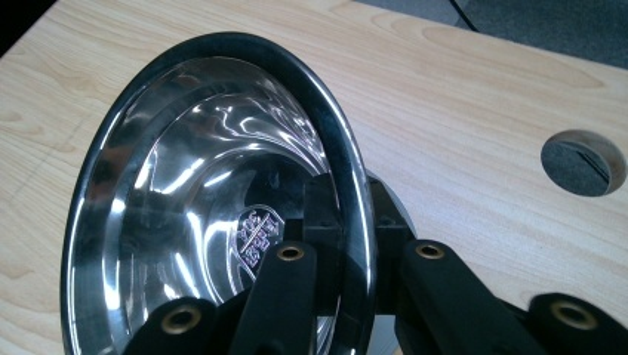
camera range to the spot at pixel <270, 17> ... 30.8 centimeters
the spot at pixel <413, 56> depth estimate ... 26.6 centimeters
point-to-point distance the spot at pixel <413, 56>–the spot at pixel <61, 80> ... 34.6 centimeters
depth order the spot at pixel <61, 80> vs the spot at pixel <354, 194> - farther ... the spot at pixel <61, 80>
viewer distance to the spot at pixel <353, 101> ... 26.0 centimeters
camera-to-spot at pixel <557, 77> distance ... 23.8 centimeters
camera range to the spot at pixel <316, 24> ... 29.5 centimeters
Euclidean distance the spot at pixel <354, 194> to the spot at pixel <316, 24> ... 26.7 centimeters
